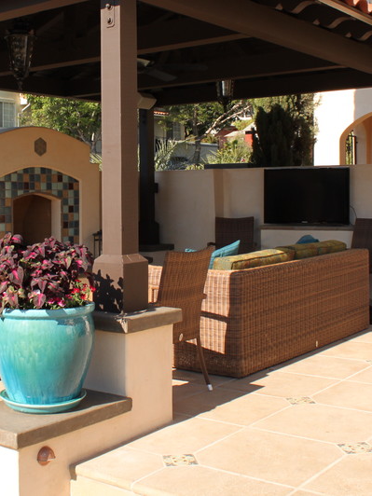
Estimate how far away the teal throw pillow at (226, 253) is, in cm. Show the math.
Opposite edges: (209, 261), (240, 243)
Real size ≈ 30.4 cm
Apparent size = √((240 − 209)² + (261 − 243)²) = 36 px
Focal length ≈ 710 px
Depth = focal length × real size / apparent size = 710 × 30.4 / 36 = 599.6 cm
